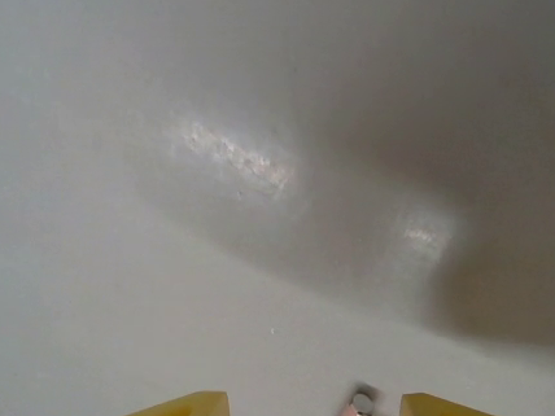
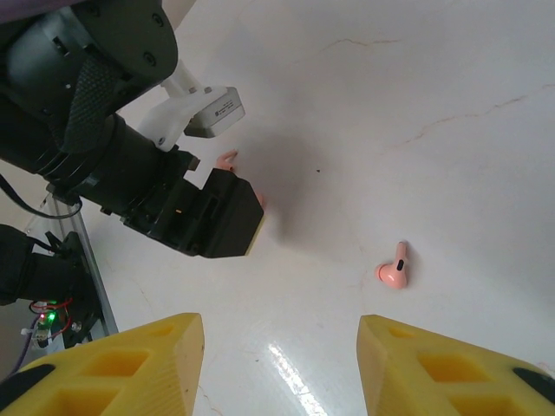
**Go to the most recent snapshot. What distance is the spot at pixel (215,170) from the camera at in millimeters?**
239 mm

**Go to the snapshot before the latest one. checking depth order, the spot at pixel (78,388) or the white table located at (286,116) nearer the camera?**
The white table located at (286,116)

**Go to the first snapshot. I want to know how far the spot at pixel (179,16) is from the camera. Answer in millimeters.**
91 mm

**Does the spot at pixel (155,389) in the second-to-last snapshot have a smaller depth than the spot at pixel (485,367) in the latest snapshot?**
No

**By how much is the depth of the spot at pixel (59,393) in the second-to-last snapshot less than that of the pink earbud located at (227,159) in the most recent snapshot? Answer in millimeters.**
223 mm

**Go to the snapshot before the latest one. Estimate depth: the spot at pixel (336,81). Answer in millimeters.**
86 mm

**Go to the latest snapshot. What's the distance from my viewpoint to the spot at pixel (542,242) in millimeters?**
191 mm

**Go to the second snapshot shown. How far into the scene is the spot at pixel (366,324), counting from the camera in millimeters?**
84 mm

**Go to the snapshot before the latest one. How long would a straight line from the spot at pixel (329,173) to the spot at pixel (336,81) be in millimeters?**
17 mm

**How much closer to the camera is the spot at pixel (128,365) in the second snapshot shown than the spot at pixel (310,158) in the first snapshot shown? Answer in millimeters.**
23 mm

